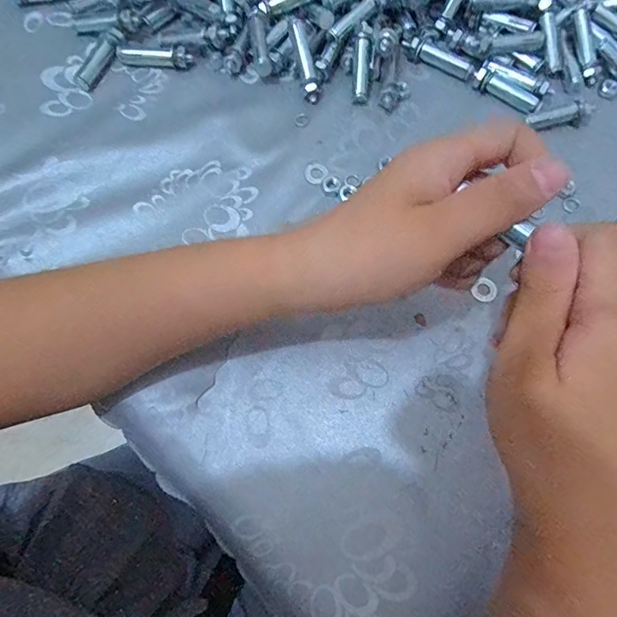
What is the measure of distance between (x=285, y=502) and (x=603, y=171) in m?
0.315

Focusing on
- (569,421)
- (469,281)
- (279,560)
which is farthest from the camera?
(279,560)

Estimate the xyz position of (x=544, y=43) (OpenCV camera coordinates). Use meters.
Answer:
(0.178, -0.200, 0.327)

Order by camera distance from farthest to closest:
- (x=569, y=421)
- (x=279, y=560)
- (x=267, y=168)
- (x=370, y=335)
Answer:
(x=267, y=168) → (x=370, y=335) → (x=279, y=560) → (x=569, y=421)

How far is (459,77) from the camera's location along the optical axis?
1.098 feet

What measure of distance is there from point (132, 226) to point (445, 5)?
0.949 feet

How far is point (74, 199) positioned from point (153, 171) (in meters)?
0.055

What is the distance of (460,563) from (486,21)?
14.97 inches

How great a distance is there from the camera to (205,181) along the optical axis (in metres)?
0.301

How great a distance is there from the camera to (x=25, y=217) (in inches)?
11.20

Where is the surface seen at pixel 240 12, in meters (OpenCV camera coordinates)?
(-0.051, -0.222, 0.324)

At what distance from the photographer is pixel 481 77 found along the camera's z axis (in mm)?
321

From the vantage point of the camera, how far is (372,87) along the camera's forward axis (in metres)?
0.321

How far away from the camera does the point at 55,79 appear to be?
32.6 centimetres

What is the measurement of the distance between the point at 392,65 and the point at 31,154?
0.269m

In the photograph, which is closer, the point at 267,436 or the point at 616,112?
the point at 267,436

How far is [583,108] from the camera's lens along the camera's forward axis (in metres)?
0.318

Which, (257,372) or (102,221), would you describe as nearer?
(257,372)

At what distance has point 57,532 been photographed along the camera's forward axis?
0.381 meters

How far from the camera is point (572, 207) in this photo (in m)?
0.298

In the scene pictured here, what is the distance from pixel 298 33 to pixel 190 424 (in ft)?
0.909

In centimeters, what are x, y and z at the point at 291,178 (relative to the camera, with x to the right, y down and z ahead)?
(-1.2, -9.0, 30.0)

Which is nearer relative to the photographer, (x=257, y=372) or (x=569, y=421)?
(x=569, y=421)
